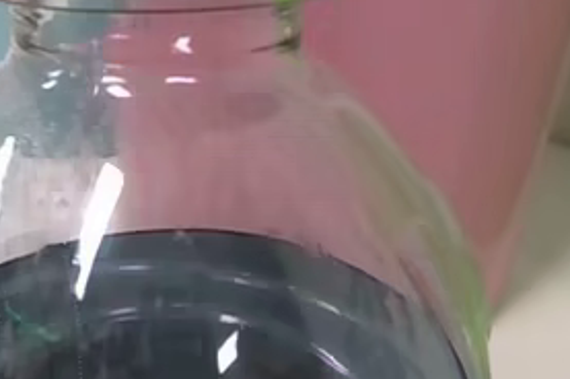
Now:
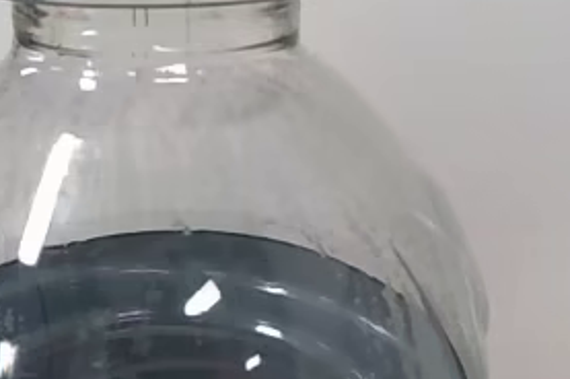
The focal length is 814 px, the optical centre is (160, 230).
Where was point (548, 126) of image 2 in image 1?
out of view
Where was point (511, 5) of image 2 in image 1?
out of view
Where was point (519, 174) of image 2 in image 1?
out of view
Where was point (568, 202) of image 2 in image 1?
out of view
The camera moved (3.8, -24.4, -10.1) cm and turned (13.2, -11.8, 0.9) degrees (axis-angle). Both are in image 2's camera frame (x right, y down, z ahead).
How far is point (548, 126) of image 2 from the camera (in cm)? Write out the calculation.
Same point in image 1: out of view, so can't triangulate
Estimated depth ~ 35.4 cm
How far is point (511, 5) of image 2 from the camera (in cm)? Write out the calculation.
Same point in image 1: out of view, so can't triangulate
Estimated depth ~ 34.9 cm
